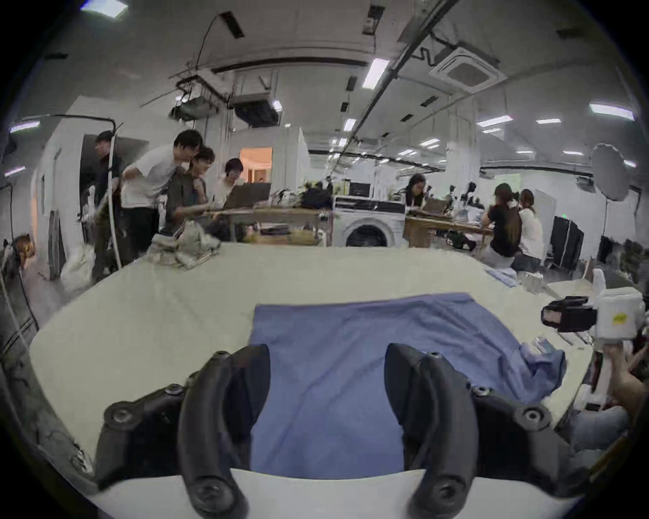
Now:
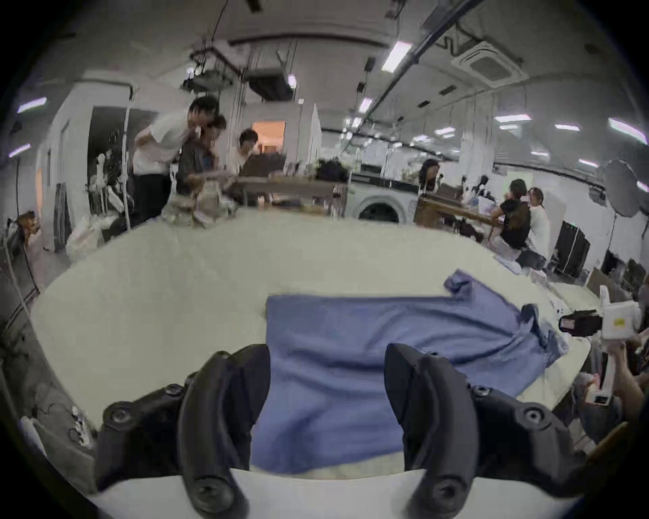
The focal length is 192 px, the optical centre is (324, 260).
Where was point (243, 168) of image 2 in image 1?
[228, 199]
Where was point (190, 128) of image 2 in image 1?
[176, 163]
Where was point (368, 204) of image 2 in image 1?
[355, 227]
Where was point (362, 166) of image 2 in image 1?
[351, 185]
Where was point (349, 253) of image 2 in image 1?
[329, 290]
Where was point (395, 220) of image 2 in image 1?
[384, 241]
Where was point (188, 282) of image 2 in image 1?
[168, 332]
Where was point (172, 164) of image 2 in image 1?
[161, 195]
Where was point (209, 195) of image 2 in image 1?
[190, 235]
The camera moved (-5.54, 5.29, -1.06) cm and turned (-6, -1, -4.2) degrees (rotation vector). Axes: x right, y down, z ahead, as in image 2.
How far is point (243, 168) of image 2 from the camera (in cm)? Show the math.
Match in image 1: (228, 199)
Lens distortion: too large to triangulate
Depth by eye: about 122.5 cm
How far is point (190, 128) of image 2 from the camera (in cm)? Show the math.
Match in image 1: (176, 163)
Lens distortion: too large to triangulate
Depth by eye: about 104.0 cm
